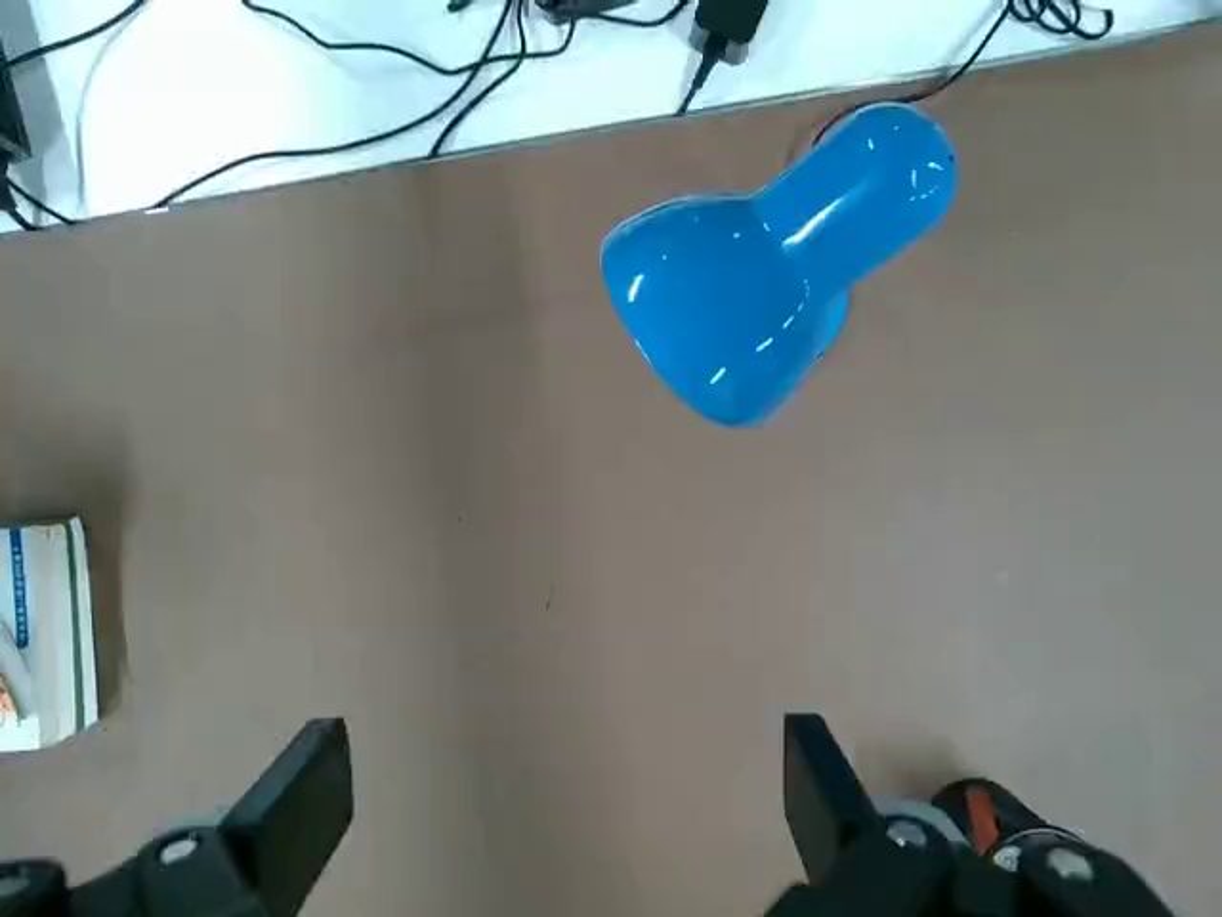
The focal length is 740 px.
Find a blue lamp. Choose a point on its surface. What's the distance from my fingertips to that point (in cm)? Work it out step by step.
Where the fingertips would meet: at (573, 721), depth ≈ 15.6 cm
Blue lamp: at (774, 287), depth ≈ 29.1 cm
Forward = object depth - fingertip depth = 29.1 - 15.6 = 13.5 cm
Right of the fingertips ≈ 7.2 cm
Down from the fingertips ≈ -12.3 cm
Straight-line distance = sqrt(forward^2 + right^2 + down^2) = sqrt(13.5^2 + 7.2^2 + (-12.3)^2) = 19.6 cm
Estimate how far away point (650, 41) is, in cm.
62.2
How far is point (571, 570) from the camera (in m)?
0.602
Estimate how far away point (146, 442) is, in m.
0.616
